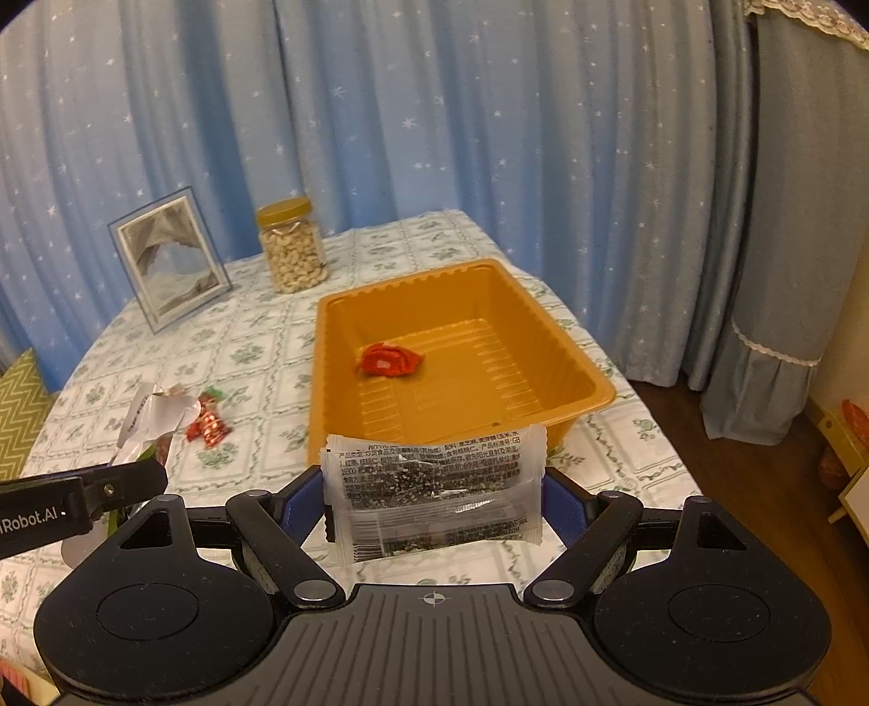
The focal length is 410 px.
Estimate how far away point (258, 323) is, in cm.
55.7
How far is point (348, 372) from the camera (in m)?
0.399
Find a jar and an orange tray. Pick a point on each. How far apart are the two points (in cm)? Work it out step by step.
Jar: at (291, 239), depth ≈ 58.0 cm
Orange tray: at (499, 366), depth ≈ 41.0 cm
Offset in the image plane ≈ 35.0 cm
Depth offset = 58.0 - 41.0 = 17.0 cm
Total distance = √(offset in the image plane² + depth offset²) = √(35.0² + 17.0²) = 38.9 cm
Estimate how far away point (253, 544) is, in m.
0.069
